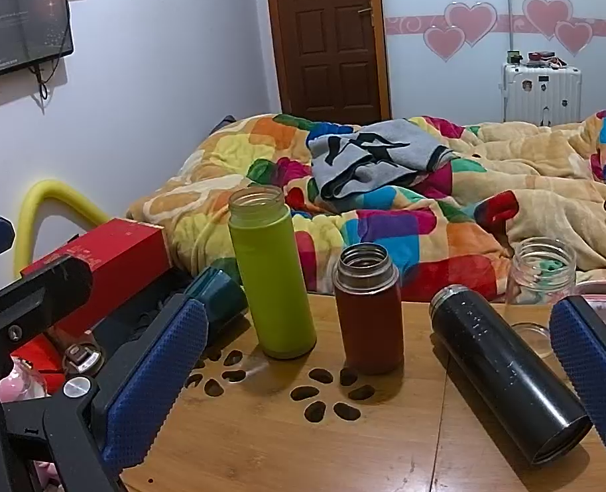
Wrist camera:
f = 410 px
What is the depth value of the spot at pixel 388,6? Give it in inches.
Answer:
Depth: 76.3 inches.
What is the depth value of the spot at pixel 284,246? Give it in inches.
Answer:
Depth: 15.1 inches.
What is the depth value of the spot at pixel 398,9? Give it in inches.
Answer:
Depth: 75.9 inches.
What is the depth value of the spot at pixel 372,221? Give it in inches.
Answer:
Depth: 28.7 inches.
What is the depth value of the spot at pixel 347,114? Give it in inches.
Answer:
Depth: 115.3 inches.
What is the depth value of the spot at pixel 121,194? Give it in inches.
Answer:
Depth: 67.5 inches.
